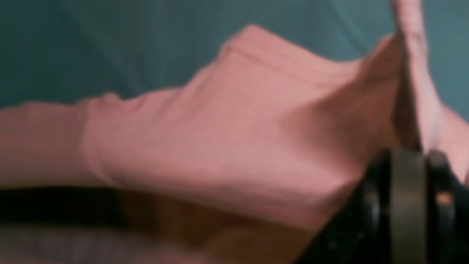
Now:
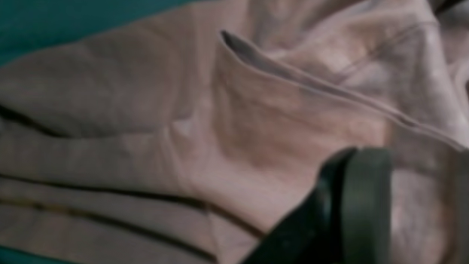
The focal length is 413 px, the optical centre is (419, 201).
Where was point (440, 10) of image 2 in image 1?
out of view
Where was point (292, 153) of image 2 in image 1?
out of view
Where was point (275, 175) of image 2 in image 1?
out of view
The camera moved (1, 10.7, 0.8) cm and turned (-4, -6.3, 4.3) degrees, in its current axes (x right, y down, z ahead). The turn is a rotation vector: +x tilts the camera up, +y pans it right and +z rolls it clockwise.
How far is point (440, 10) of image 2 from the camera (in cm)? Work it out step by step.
In image 1: out of view, so can't triangulate
Depth: about 19.4 cm
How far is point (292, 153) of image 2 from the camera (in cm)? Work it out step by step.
In image 1: out of view, so can't triangulate
Depth: about 19.6 cm
